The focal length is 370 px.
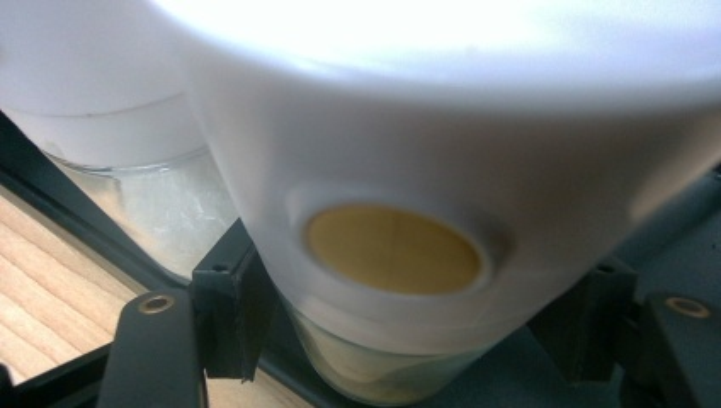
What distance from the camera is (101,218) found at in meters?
0.143

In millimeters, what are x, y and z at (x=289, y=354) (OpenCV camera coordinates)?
(-18, 40, 98)

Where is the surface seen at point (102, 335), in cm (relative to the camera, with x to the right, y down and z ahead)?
(-9.4, 4.8, 13.5)

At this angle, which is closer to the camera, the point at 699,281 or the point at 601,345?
the point at 601,345

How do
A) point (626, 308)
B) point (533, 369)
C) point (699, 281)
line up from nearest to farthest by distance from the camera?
point (626, 308), point (533, 369), point (699, 281)

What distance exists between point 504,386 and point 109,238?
136 mm

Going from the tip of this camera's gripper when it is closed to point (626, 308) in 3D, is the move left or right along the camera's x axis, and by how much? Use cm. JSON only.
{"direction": "right", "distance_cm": 4.1}

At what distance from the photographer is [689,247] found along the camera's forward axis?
0.130 m

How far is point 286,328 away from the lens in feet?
0.340

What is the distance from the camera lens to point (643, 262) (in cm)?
12.4

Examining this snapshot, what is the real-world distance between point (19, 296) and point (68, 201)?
0.040m

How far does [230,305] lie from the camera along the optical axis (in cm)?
6.8

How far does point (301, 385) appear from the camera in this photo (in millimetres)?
95

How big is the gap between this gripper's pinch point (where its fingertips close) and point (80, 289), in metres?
0.125

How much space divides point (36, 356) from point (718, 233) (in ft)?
0.837

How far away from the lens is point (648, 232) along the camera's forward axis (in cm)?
13.5

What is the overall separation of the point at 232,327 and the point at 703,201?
186 millimetres

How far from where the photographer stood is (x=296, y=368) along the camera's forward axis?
0.316 feet

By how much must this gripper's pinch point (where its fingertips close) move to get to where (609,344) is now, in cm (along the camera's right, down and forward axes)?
(3.9, 1.9, -4.2)

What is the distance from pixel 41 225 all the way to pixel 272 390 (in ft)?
0.436

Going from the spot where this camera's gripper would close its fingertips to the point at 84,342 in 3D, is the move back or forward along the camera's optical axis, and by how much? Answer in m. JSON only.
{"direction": "forward", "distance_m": 0.021}

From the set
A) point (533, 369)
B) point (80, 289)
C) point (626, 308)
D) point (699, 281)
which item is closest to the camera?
point (626, 308)

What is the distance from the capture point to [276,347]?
100 mm

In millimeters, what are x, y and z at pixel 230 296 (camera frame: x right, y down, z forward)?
(-24, 17, 68)

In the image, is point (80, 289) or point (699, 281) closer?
point (699, 281)

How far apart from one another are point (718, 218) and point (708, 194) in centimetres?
1.4

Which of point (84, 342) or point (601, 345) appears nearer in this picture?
point (601, 345)
